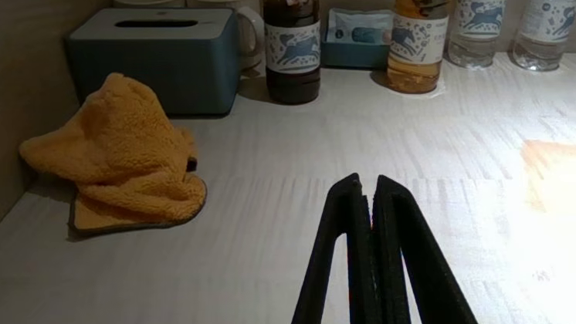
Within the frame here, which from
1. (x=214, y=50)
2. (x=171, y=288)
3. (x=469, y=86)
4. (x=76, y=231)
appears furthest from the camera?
(x=469, y=86)

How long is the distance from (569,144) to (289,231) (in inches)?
12.48

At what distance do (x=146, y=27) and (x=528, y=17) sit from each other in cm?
47.3

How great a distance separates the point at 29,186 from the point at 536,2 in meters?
0.618

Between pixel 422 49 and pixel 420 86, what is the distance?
46mm

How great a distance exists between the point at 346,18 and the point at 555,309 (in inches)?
18.84

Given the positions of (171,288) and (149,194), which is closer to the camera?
(171,288)

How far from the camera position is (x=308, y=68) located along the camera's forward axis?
22.72 inches

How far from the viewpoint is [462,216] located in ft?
1.365

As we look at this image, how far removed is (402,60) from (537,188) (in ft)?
0.751

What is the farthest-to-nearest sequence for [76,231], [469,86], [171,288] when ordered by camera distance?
[469,86]
[76,231]
[171,288]

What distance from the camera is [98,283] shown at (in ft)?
1.214

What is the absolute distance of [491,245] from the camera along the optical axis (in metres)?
0.385

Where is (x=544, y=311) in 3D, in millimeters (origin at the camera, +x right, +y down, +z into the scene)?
(177, 103, 326)

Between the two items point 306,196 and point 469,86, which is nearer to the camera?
point 306,196

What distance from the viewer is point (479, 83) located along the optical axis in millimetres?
640

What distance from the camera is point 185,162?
44.1cm

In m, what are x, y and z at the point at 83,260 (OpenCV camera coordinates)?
(-0.157, 0.077, 0.392)

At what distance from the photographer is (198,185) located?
44.3 centimetres

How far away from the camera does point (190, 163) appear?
49.2 cm

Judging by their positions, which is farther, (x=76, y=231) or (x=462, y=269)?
(x=76, y=231)

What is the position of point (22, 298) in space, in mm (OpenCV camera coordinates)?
(-189, 98, 362)

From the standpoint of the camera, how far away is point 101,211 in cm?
43.8
